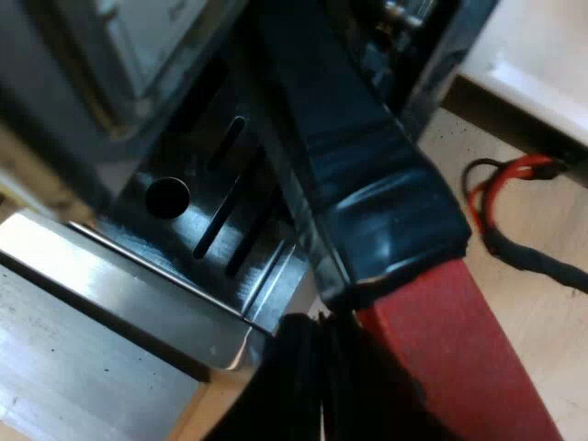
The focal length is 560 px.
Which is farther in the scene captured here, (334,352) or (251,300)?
(251,300)

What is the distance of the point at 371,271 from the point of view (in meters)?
0.091

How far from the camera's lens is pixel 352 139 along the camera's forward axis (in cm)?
9.9

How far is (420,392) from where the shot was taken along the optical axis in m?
0.088

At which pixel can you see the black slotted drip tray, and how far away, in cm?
[211, 211], 24.0 cm

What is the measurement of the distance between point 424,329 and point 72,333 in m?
0.178

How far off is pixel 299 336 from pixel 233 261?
135mm

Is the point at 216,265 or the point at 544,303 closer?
the point at 216,265

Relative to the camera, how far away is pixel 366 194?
0.096 m

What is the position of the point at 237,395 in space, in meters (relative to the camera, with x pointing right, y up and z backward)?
(-0.031, -0.079, -0.274)

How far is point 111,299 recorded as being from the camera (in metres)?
0.230

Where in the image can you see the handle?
[367, 184]

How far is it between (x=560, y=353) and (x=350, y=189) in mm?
245

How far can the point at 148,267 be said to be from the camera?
231mm

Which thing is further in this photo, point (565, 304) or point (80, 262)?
point (565, 304)

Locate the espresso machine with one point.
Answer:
(119, 55)

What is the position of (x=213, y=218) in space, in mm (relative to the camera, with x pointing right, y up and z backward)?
(-38, 7, -239)

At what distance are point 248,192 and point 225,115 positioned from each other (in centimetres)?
3.8

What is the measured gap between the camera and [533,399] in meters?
0.091

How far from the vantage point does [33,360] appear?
22.3 centimetres
